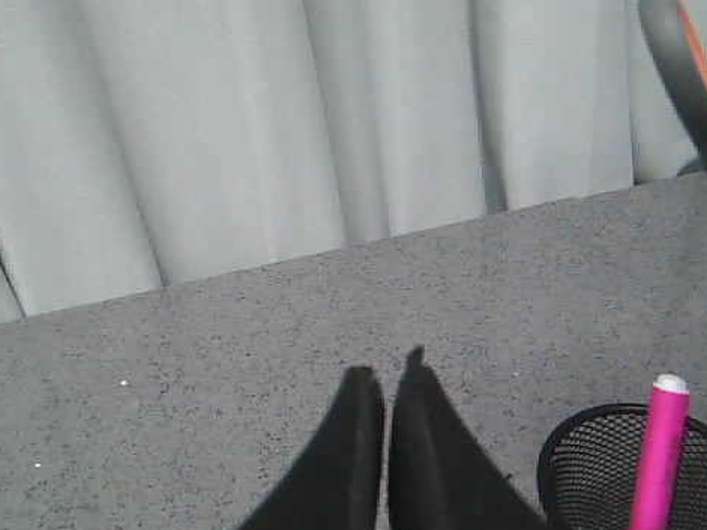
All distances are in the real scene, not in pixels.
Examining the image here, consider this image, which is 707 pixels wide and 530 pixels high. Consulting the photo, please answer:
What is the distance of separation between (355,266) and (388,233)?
63 mm

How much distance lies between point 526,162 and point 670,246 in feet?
0.47

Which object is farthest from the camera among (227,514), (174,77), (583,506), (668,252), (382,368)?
(668,252)

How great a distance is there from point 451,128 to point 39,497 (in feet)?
1.32

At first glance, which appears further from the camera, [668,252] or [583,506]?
[668,252]

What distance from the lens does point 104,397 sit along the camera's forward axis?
0.52m

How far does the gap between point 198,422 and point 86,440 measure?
0.07m

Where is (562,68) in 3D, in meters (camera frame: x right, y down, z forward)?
(0.177, -0.167, 0.611)

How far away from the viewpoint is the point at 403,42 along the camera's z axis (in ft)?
1.84

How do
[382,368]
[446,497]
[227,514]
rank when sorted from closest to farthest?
1. [446,497]
2. [227,514]
3. [382,368]

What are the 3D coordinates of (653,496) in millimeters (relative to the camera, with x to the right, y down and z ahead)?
(115, 88, 289)

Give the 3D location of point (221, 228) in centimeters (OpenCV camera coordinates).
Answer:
(-11.2, -3.1, 63.3)

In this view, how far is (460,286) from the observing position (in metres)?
0.59

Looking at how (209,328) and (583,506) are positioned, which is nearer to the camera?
(583,506)

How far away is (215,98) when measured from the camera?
56.5 cm

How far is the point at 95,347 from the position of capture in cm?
56.2

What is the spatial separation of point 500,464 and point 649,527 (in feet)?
0.50

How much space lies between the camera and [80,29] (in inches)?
20.44

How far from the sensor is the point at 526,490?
1.393 ft

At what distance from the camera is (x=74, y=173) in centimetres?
54.8

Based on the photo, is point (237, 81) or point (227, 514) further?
point (237, 81)

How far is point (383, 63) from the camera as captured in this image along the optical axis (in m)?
0.57

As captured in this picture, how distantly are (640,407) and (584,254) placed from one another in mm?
288
